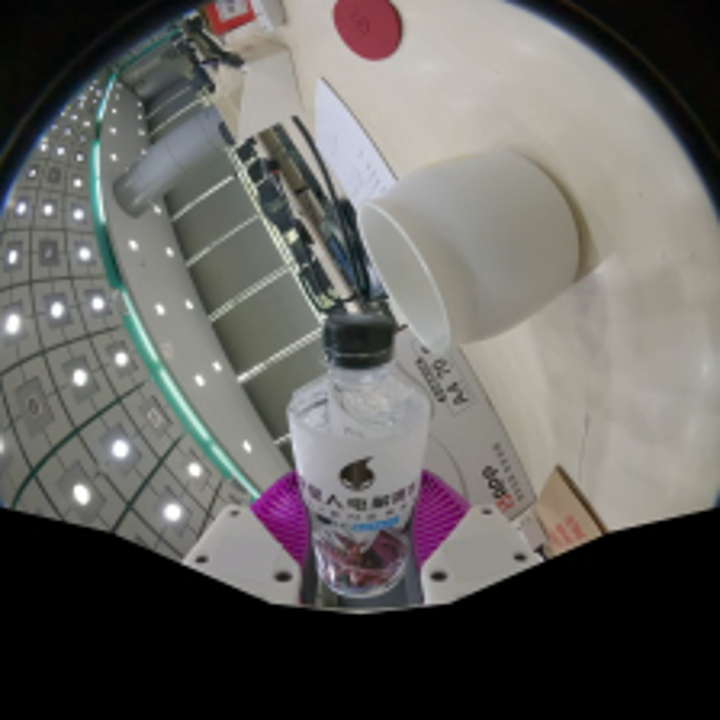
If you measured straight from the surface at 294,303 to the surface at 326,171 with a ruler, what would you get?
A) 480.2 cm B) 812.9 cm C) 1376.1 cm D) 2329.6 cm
A
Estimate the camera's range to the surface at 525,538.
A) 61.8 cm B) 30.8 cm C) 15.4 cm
B
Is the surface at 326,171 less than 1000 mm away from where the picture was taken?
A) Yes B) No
A
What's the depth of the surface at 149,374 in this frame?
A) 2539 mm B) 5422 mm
A
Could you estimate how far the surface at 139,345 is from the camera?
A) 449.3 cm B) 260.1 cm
B
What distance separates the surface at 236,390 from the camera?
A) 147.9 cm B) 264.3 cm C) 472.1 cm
C
